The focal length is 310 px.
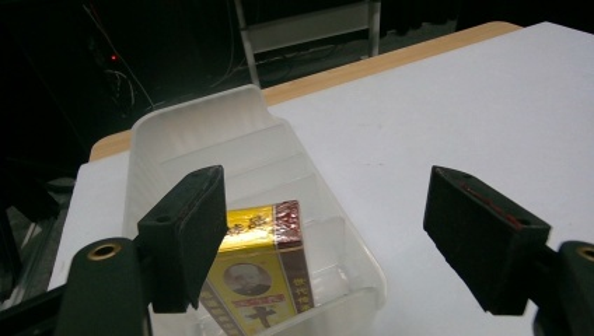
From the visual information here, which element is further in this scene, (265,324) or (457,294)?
(457,294)

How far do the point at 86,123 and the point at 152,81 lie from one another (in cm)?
50.9

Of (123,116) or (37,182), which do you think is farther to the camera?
(123,116)

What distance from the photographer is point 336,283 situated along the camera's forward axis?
0.782 feet

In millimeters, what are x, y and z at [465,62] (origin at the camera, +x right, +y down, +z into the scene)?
(262, -165, 469)

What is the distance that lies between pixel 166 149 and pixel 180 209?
0.252m

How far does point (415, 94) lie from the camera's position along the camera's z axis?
0.420m

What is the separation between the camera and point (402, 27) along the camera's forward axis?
81.84 inches

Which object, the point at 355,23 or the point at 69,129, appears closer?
the point at 69,129

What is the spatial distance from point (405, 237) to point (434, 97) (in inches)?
9.14

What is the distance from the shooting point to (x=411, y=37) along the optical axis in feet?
6.711

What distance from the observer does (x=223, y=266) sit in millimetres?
137

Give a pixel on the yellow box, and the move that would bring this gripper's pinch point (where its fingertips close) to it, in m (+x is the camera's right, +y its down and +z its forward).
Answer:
[258,276], offset (-0.028, 0.044, 0.031)

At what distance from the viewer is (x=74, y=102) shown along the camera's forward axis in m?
1.134

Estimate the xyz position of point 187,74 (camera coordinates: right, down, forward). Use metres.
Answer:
(-0.537, -0.455, 1.477)

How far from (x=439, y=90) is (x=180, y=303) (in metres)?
0.439

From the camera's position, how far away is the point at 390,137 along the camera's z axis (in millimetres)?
360

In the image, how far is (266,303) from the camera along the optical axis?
0.162 metres
